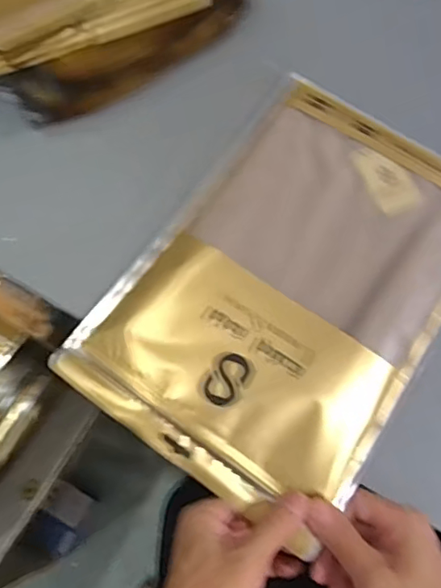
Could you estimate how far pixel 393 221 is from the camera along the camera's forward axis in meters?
0.469

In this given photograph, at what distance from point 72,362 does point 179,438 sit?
10.5 centimetres

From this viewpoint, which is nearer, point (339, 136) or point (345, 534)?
point (345, 534)

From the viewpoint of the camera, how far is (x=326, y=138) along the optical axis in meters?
0.489

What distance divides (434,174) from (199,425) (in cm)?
30.7

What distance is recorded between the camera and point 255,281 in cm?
44.2

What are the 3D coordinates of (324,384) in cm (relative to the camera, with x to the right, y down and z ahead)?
(8.1, 7.0, 41.7)

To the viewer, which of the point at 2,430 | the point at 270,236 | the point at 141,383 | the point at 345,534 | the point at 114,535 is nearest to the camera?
the point at 345,534

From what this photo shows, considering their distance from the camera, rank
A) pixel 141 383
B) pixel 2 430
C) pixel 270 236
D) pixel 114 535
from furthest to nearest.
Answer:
pixel 114 535
pixel 2 430
pixel 270 236
pixel 141 383

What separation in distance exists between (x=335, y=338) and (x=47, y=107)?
1.132 feet

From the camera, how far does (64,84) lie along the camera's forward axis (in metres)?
0.489

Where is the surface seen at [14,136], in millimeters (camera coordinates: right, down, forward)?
(-204, -156, 514)

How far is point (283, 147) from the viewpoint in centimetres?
48.7

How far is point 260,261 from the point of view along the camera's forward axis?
0.456 meters

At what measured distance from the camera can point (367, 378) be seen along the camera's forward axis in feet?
1.384

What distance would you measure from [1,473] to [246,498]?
485 mm

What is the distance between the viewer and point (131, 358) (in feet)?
1.400

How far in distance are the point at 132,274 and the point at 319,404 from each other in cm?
19.0

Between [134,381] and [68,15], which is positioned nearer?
[134,381]

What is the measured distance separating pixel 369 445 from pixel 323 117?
0.298 metres

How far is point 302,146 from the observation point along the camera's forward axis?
487 mm

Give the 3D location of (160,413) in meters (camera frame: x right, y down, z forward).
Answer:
(-0.045, 0.090, 0.408)

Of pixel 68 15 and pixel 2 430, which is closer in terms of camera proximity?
pixel 68 15
